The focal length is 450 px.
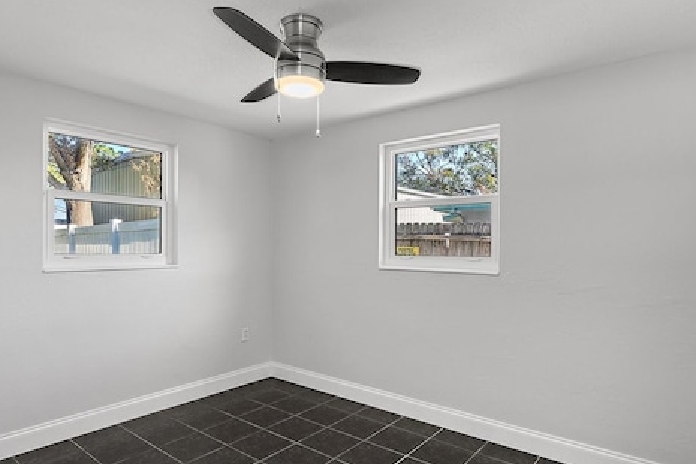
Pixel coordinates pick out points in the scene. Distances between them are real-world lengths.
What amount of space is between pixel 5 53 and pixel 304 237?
258 centimetres

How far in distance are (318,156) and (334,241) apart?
0.82 m

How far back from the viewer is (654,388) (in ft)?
8.40

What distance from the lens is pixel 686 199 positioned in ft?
8.28

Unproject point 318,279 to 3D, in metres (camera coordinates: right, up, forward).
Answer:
(-0.29, -0.45, 4.19)

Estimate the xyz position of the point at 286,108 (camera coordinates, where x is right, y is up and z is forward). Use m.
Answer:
(-0.49, 0.96, 3.56)

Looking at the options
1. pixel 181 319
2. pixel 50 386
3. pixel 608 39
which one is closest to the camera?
pixel 608 39

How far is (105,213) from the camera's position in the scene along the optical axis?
134 inches

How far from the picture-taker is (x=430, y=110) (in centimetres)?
353

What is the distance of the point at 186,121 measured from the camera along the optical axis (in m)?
3.85

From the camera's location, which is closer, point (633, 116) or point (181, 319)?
point (633, 116)

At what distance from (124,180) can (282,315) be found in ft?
6.31

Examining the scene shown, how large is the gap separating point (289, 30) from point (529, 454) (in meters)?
2.94

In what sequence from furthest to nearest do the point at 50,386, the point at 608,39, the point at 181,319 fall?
the point at 181,319
the point at 50,386
the point at 608,39

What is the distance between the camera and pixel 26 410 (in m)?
2.80

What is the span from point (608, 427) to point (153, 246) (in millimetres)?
3512

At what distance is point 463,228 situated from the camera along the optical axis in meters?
3.46

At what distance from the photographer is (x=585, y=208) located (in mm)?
2830

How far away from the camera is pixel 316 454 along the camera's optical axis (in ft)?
9.33

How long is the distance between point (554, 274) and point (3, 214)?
3531 mm

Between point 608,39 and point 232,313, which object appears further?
point 232,313

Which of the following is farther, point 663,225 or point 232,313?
point 232,313

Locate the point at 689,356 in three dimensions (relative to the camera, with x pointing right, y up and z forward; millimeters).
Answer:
(1842, -681, 2476)
